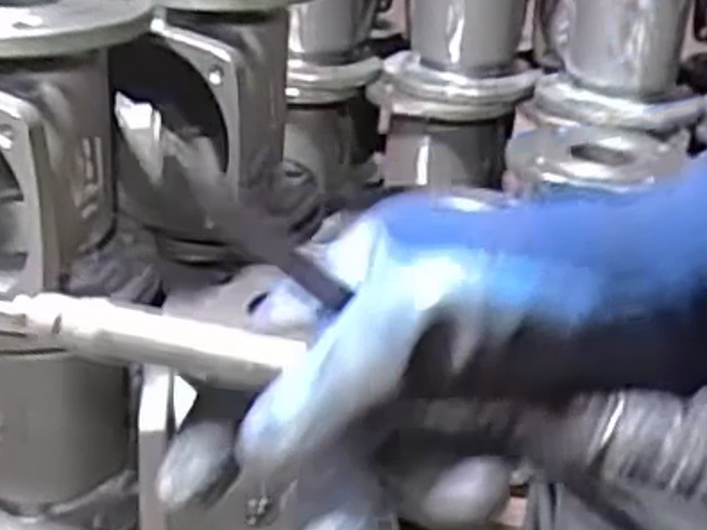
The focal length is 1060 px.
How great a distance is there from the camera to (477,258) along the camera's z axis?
26.3 centimetres

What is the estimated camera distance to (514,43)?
1384 millimetres

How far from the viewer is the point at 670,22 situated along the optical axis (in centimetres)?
117.7

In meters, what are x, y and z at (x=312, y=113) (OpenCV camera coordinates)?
(-0.050, -0.182, 1.272)

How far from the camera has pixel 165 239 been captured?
32.32 inches

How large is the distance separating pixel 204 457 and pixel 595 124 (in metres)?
0.936

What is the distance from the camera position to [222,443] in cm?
30.6

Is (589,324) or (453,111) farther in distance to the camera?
(453,111)

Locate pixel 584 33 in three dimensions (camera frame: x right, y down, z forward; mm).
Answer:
(256, -258, 1186)

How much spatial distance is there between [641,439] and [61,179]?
47.3cm

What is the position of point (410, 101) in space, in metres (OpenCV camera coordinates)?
(0.066, -0.189, 1.223)

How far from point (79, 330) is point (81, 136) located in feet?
1.264

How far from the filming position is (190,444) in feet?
1.003

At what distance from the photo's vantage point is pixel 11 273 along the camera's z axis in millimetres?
695

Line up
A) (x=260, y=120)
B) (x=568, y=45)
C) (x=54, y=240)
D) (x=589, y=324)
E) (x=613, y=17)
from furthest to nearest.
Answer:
(x=568, y=45) > (x=613, y=17) > (x=260, y=120) > (x=54, y=240) > (x=589, y=324)

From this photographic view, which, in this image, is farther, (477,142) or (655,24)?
(477,142)

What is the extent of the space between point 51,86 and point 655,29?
745mm

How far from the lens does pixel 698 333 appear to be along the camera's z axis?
10.89 inches

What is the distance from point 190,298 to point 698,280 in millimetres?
534

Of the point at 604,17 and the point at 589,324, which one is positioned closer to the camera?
the point at 589,324

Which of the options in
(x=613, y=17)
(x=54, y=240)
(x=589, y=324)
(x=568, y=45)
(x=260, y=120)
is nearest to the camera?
(x=589, y=324)

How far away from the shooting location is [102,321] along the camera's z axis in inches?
12.08

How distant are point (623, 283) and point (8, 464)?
0.636 metres
